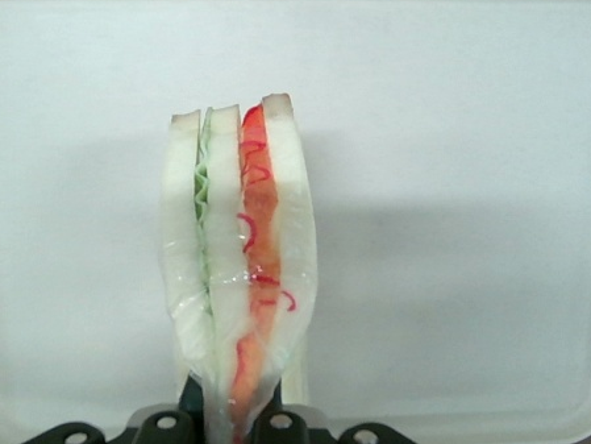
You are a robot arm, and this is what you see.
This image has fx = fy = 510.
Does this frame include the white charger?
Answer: No.
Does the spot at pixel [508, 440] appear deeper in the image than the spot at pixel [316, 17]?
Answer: Yes.
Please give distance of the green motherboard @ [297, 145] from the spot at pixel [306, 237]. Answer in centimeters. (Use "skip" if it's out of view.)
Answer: skip
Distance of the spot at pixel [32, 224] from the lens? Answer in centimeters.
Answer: 26.8 centimeters.
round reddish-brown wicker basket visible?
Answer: No.
